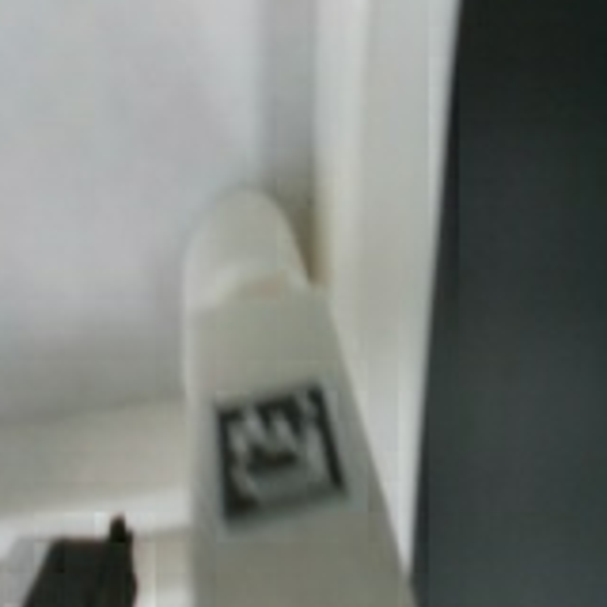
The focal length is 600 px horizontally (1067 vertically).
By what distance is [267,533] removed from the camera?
0.097 metres

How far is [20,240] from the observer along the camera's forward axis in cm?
15.8

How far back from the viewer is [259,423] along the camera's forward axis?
0.368ft

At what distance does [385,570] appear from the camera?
9.2cm

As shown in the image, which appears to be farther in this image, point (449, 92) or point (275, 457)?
point (449, 92)

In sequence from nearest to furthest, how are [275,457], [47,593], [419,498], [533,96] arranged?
[47,593]
[275,457]
[533,96]
[419,498]

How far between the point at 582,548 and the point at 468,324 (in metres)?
0.083

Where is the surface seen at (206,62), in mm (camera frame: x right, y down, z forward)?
(-25, -35, 155)

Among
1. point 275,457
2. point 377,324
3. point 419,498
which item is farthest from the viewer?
point 419,498

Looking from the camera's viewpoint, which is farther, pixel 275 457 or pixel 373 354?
pixel 373 354

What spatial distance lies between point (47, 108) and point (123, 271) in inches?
1.17

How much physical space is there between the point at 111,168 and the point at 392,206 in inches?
2.84

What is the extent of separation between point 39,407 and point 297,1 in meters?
0.094

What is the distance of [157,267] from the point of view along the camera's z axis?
0.166m

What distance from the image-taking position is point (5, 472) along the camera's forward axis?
16.0 cm

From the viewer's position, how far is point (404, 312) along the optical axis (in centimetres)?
15.6

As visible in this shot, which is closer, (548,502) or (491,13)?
(491,13)

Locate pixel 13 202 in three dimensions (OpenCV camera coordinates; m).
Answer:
(-0.072, -0.014, 0.155)

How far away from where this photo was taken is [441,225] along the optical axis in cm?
18.3

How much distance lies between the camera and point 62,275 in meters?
0.162

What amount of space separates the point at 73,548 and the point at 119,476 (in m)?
0.081

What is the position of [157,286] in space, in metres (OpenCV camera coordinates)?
(-0.040, -0.003, 0.168)

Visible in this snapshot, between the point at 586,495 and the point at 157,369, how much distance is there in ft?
0.527
